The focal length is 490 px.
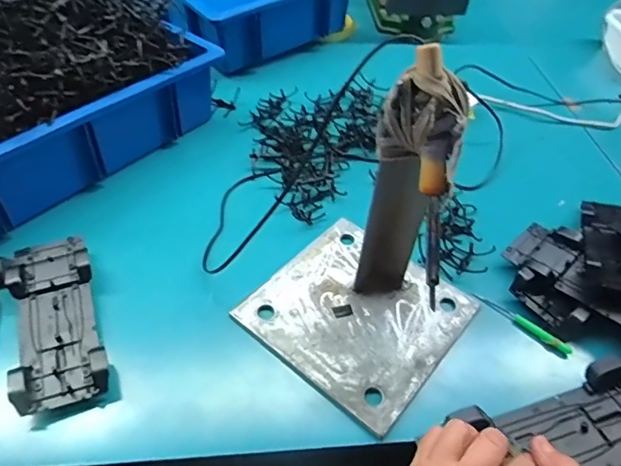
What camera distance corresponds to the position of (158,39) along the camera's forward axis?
0.652 metres

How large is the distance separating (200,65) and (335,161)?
9.01 inches

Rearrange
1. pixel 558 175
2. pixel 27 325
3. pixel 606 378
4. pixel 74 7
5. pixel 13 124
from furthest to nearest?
pixel 558 175 → pixel 74 7 → pixel 13 124 → pixel 27 325 → pixel 606 378

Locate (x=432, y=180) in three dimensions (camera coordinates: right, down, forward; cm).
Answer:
(9.9, -4.2, 39.8)

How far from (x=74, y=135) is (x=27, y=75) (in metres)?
0.078

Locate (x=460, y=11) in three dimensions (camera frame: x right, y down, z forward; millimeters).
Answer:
(284, -419, 931)

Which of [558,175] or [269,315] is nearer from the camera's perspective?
[269,315]

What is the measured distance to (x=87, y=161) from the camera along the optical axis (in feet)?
1.998

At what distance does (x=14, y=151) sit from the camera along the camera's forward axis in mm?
530

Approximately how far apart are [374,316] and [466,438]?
188 millimetres

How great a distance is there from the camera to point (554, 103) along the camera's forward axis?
32.94 inches

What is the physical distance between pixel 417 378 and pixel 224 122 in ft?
1.587

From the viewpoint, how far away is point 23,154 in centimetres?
54.0

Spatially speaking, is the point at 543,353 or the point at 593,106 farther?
the point at 593,106

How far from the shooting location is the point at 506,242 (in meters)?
0.794

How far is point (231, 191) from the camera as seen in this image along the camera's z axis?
64.8 centimetres

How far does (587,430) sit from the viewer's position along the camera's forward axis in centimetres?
38.6

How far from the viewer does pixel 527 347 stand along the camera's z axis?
528 millimetres

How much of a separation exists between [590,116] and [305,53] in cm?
50.1

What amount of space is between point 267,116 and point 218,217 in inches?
9.11

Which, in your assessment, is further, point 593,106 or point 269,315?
point 593,106

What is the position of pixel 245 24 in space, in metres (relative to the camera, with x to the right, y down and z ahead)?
(-0.104, -0.331, 0.784)

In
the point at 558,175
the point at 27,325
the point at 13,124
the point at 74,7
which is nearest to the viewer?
the point at 27,325
